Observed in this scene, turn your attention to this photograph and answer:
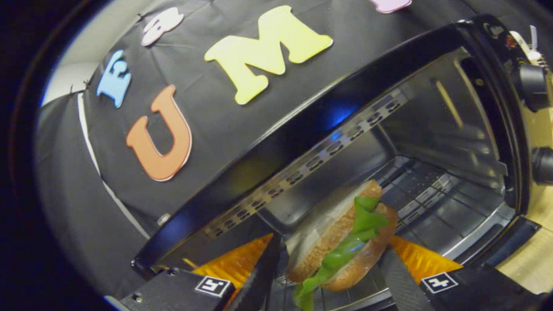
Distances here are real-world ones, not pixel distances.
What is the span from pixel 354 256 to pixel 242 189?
0.077m

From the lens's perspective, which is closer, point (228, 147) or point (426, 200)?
point (426, 200)

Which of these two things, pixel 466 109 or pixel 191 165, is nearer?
pixel 466 109

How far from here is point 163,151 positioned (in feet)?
2.182

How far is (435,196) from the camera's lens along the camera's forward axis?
144mm

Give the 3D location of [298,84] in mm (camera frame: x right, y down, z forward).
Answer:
(58, -242, 545)

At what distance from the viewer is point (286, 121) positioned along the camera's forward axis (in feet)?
0.235

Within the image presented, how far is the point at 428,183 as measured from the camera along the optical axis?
0.159m

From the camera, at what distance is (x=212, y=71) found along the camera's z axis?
0.587 m

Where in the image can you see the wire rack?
(442, 203)

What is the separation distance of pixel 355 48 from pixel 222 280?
66.3 cm

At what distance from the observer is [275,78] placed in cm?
55.7

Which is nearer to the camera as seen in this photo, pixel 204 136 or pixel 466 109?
pixel 466 109

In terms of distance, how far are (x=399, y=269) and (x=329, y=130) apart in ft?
0.302

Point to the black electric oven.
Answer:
[411, 138]

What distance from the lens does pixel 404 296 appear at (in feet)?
0.176

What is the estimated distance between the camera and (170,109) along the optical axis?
2.079 feet

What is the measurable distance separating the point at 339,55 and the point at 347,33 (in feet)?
0.347

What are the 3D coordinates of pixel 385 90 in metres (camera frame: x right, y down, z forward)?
(0.041, -0.029, 0.063)
